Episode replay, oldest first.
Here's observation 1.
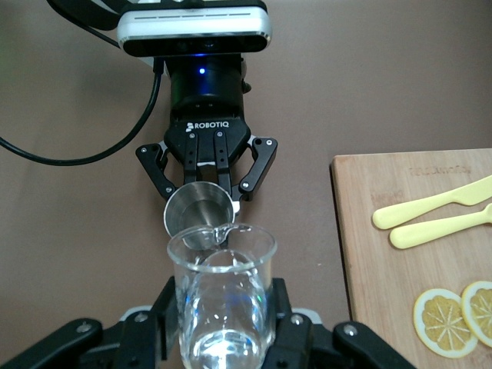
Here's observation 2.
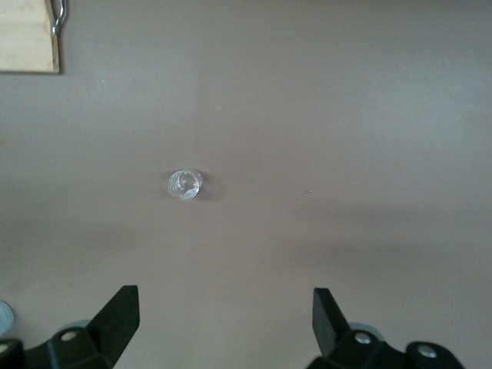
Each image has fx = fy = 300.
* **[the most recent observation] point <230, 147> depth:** 52.7cm.
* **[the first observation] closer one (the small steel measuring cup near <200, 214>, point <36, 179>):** The small steel measuring cup near <200, 214>.
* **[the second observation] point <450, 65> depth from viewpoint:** 50.3cm.
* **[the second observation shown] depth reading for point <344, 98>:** 51.2cm.
